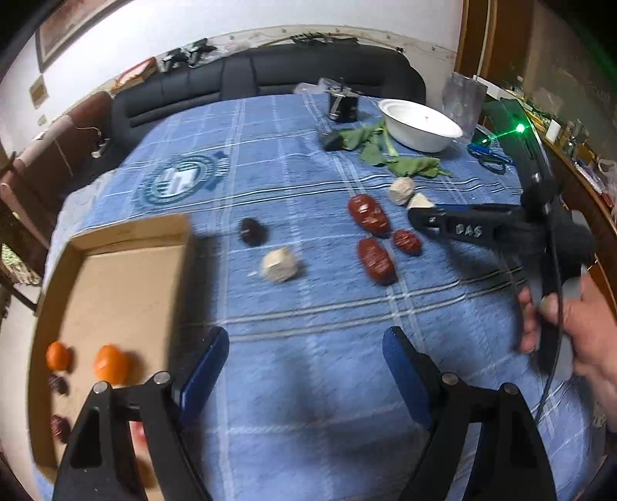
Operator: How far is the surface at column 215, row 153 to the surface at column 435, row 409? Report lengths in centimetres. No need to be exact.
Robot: 38cm.
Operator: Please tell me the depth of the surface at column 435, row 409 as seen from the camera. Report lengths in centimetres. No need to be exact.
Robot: 6cm.
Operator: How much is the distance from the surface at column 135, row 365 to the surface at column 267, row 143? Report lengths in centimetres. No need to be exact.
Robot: 33cm.
